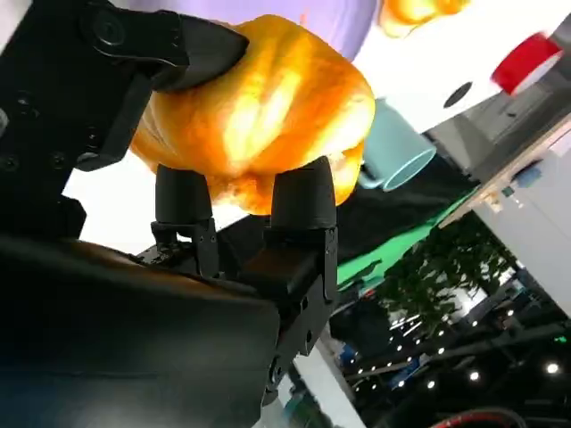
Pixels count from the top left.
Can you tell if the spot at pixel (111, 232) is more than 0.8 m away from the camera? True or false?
false
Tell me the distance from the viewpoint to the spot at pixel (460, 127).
The camera is 1.86 m from the spot at pixel (460, 127).
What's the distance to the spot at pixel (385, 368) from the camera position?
Its depth is about 4.63 m.
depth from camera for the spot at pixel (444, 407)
The spot at pixel (444, 407) sits about 4.36 m away.
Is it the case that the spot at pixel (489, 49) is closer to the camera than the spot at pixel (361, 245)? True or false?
true
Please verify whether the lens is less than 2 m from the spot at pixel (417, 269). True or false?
false
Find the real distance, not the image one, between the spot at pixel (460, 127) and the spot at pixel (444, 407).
I get 3.97 m.
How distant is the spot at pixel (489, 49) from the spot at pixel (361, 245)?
About 0.48 m, straight-line.
